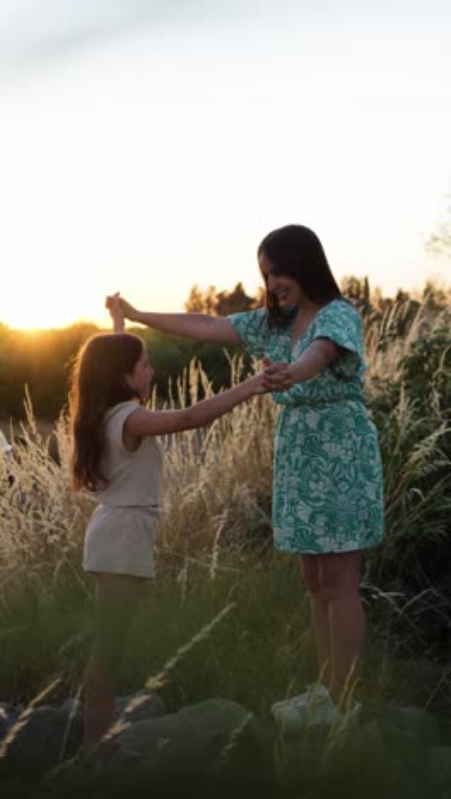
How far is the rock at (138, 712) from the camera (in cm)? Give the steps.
Edges: (114, 712), (162, 702)
True span ≈ 15.1 cm
Span in the image = √((162 − 114)² + (712 − 702)²) = 49 px
Focal length ≈ 1120 px
Distance from the camera = focal length × true span / span in the image = 1120 × 15.1 / 49 = 345.1 cm
